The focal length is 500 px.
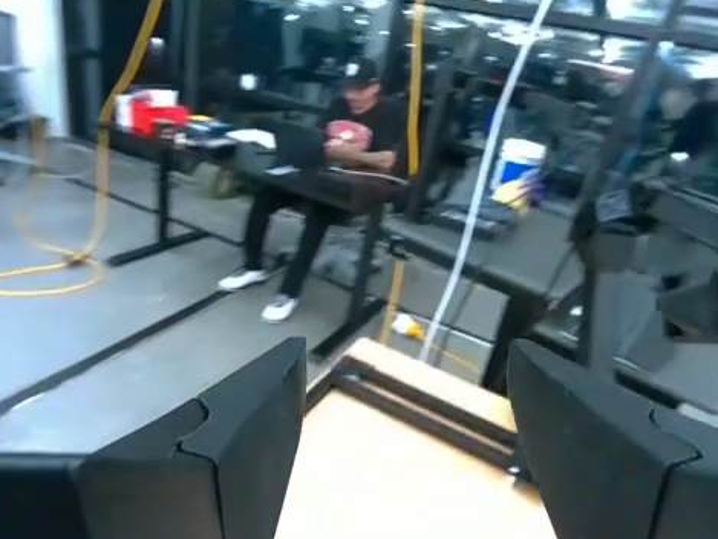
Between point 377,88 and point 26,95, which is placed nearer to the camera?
point 377,88

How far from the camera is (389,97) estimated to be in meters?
2.881

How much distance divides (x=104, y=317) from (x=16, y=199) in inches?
67.77

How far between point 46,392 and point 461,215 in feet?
5.625

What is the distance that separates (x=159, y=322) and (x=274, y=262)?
0.928 meters

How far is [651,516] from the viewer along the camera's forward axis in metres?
0.061

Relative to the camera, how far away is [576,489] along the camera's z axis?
78mm

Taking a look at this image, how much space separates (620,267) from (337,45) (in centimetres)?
360.8

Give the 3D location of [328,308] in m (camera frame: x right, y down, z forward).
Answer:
(-0.180, 0.231, 2.926)

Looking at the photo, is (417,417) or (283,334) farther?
(283,334)

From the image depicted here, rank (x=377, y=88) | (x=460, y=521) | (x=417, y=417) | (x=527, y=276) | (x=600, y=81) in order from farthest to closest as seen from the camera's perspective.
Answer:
(x=600, y=81) → (x=377, y=88) → (x=527, y=276) → (x=417, y=417) → (x=460, y=521)

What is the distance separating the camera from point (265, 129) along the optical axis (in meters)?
2.840

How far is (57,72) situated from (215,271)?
3.221 meters

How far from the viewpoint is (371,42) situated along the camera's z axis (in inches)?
141.36

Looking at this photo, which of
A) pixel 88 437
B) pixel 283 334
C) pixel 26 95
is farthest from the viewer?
pixel 26 95

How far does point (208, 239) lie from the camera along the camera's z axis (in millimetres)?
3476

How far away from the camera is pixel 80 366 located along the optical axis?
2.069 m

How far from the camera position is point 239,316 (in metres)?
2.652

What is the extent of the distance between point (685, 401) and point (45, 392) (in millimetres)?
2086

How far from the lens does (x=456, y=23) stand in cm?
331.4

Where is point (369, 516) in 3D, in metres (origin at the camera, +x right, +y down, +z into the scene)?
(0.014, 0.312, 0.620)

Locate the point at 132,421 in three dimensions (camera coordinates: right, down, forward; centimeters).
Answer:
(-85.3, 57.4, 185.2)

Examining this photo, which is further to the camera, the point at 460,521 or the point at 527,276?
the point at 527,276
